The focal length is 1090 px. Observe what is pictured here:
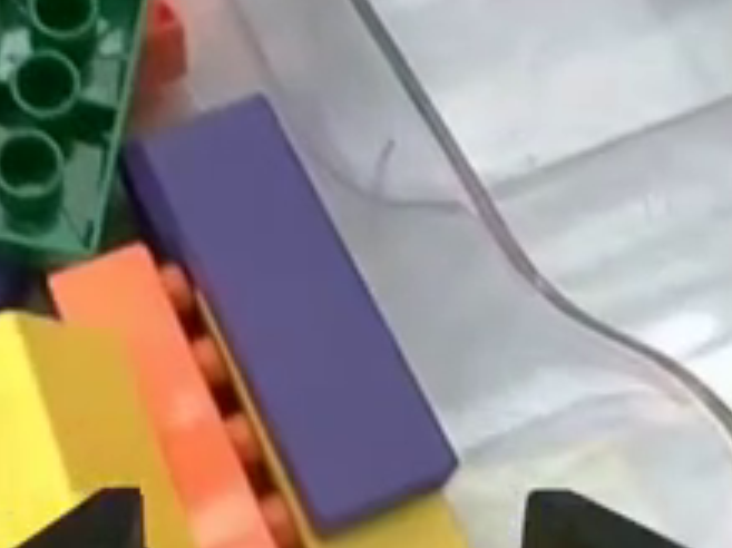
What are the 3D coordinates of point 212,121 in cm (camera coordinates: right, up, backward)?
(-2.9, 2.8, -20.3)

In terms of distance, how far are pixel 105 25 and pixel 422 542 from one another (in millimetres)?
118

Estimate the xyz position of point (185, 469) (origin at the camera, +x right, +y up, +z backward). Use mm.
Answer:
(-31, -33, -180)

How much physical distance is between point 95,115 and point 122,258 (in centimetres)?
3.1

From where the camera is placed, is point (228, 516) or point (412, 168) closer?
point (228, 516)

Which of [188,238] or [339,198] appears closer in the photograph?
[188,238]

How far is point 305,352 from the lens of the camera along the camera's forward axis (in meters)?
0.185

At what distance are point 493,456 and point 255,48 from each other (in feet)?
0.363

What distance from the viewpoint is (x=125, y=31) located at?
216 mm

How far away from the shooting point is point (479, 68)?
266 mm

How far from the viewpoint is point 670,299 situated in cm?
24.5

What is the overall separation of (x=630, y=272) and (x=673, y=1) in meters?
0.074

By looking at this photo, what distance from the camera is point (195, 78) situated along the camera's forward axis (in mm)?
255

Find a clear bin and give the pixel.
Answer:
[529, 248]

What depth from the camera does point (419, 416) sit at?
0.181 metres

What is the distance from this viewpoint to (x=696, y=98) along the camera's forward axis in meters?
0.268

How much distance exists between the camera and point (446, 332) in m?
0.236

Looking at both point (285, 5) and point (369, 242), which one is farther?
point (285, 5)
